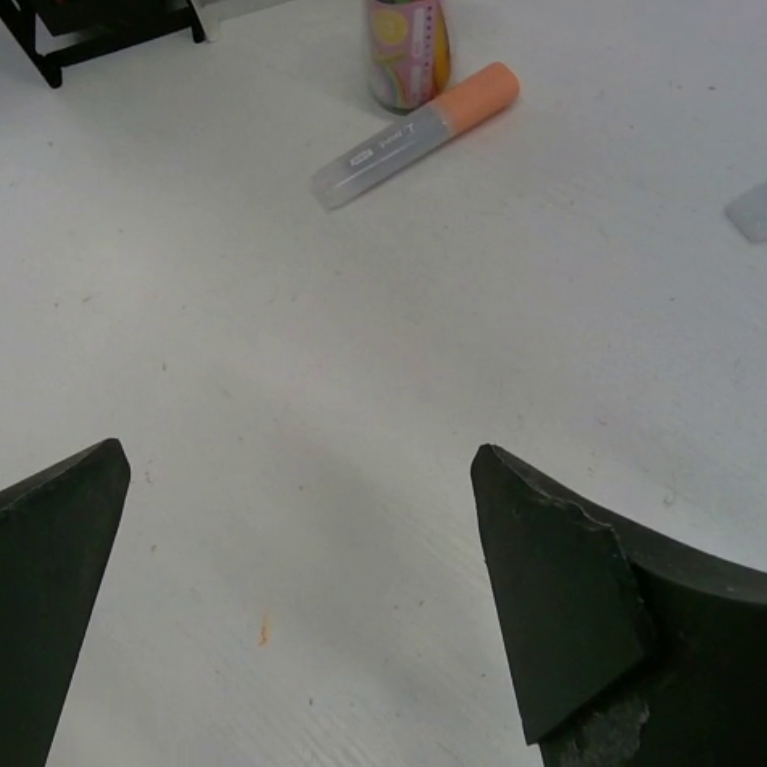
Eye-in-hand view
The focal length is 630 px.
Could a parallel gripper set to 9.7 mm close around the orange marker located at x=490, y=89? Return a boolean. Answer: False
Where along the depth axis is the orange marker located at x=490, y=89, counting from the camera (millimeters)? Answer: 324 mm, roughly.
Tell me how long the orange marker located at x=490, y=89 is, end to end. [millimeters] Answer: Around 119 mm, longest side.
